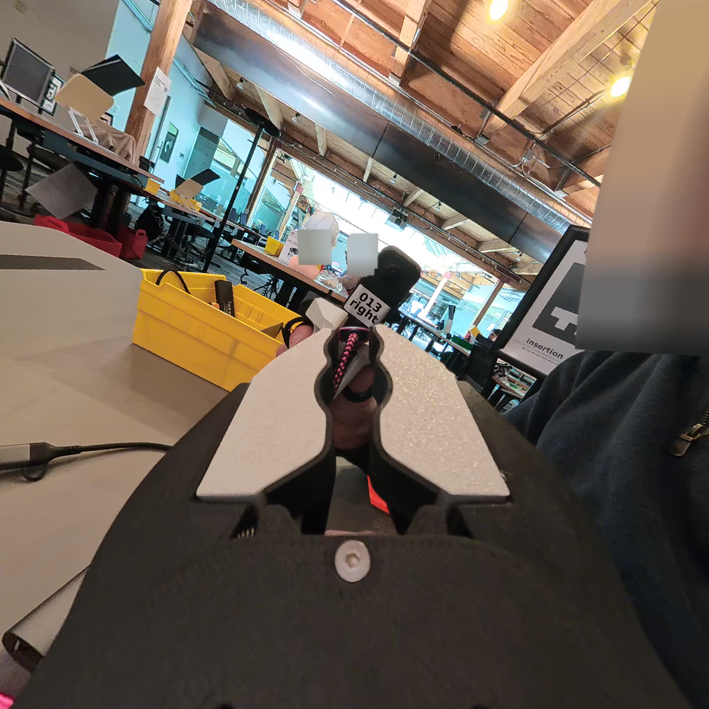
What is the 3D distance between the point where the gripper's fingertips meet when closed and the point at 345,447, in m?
0.187

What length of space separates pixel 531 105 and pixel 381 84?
1645 millimetres

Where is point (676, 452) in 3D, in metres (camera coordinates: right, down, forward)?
(0.238, 0.073, 0.220)

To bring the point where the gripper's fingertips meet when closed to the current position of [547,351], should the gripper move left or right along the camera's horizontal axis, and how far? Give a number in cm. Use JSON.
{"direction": "right", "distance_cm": 40.7}

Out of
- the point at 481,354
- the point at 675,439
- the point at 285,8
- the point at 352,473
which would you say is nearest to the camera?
the point at 675,439

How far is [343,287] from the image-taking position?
2.325 m

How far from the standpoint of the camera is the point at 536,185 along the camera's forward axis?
356.7 cm

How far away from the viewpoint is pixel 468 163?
137.52 inches

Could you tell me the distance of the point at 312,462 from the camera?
0.226 ft

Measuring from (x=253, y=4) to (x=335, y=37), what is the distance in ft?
3.077

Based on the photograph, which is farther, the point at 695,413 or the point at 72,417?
the point at 72,417

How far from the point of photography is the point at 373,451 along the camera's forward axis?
0.245 feet

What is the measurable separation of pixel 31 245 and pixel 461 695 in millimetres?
805

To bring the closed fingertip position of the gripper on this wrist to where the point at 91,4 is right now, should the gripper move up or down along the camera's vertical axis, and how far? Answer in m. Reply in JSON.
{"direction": "up", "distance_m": 5.235}

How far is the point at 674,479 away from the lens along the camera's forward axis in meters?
0.211

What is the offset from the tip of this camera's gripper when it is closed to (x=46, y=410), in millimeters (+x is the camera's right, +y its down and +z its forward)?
(-261, 58, 109)

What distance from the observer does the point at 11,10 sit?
433.8 cm

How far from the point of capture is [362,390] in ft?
0.851

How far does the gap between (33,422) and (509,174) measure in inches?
175.85

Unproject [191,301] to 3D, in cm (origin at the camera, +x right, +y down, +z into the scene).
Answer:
(-20.4, -6.7, 37.3)

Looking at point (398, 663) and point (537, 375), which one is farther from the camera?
point (537, 375)

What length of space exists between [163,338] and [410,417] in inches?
16.43

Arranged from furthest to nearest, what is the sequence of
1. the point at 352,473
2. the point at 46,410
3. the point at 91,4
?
the point at 91,4, the point at 352,473, the point at 46,410

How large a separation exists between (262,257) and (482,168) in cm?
315.8

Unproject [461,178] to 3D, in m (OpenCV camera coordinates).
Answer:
(1.411, -2.331, 3.940)

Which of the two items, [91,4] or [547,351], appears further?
[91,4]

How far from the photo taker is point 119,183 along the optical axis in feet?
8.228
